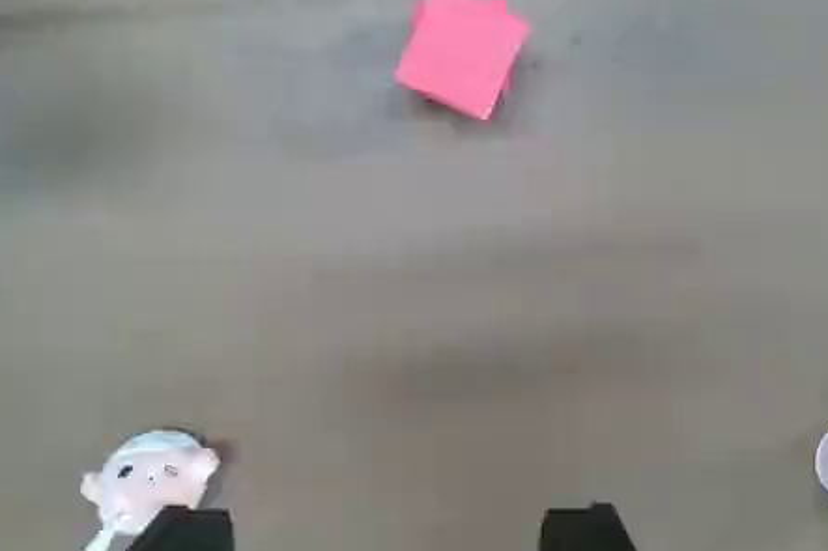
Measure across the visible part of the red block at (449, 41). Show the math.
True span ~ 6.1 cm
Opposite edges: (413, 26), (511, 68)
Span in pixels = sqrt((511 - 413)**2 + (68 - 26)**2) = 107 px
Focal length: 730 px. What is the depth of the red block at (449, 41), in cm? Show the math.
Depth = focal length * true span / span in pixels = 730 * 6.1 / 107 = 41.6 cm
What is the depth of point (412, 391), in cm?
59.2
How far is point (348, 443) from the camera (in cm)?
60.3
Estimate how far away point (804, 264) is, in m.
0.564
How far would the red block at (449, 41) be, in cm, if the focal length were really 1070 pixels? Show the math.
Depth = focal length * true span / span in pixels = 1070 * 6.1 / 107 = 61.0 cm
